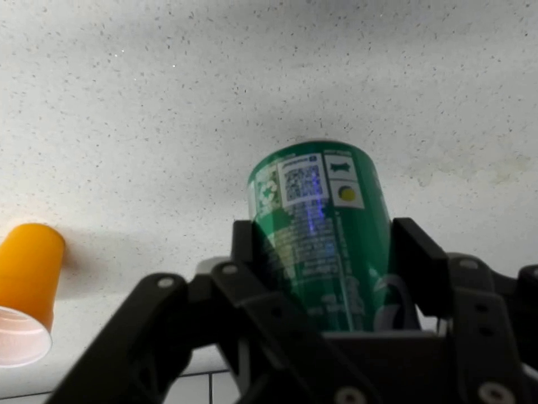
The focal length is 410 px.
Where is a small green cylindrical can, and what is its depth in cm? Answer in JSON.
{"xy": [317, 184], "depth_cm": 15.1}
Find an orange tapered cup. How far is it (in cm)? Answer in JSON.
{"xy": [17, 269], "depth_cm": 37.0}
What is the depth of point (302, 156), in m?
0.160
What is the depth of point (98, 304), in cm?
51.6
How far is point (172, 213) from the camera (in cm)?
43.7
